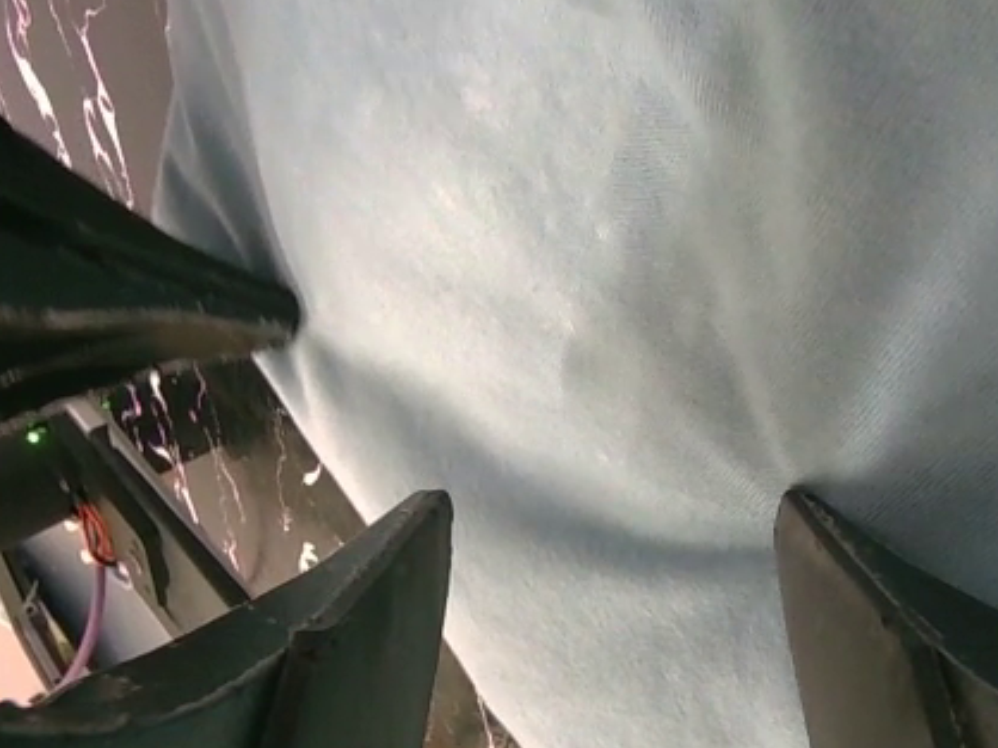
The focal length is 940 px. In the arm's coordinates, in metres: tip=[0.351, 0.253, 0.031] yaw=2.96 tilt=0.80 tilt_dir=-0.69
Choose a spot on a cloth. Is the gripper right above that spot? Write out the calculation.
Cloth: at (903, 161)
Where the gripper would land: (693, 454)
Offset right in the image: about 0.030 m
Offset up in the image: about 0.056 m
Image right, in the arm's axes = (cos(yaw), sin(yaw)) = (cos(2.96), sin(2.96)) = (-0.984, 0.181)
Image up, in the arm's axes = (-sin(yaw), cos(yaw)) = (-0.181, -0.984)
Move = offset right * image right + offset up * image up = 0.030 * (-0.984, 0.181) + 0.056 * (-0.181, -0.984) = (-0.040, -0.050) m
Target = tip + move = (0.351, 0.253) + (-0.040, -0.050) = (0.311, 0.203) m
Distance to move = sqrt((-0.040)^2 + (-0.050)^2) = 0.064 m
Lined up (within 0.02 m)? 0.064 >= 0.02, so no
